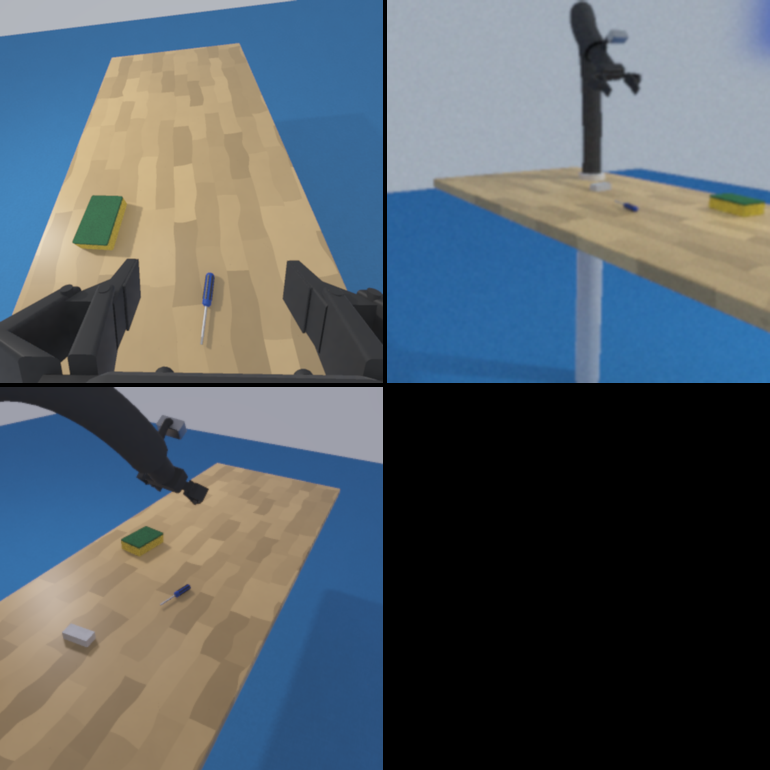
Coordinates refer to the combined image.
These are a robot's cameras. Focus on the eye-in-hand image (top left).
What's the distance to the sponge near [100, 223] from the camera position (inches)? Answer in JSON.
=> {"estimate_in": 16.5}
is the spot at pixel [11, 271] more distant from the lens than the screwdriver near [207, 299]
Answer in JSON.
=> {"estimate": true}
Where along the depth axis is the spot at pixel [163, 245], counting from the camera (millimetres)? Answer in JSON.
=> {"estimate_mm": 418}
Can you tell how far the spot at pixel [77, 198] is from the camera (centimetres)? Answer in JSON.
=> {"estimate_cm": 50.3}
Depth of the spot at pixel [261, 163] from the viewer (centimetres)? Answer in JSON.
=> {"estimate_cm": 51.7}
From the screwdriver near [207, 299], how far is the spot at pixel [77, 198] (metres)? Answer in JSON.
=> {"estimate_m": 0.385}
